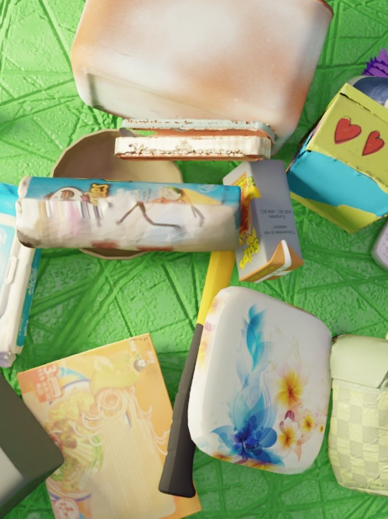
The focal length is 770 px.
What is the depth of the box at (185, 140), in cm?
82.2
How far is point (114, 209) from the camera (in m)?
0.769
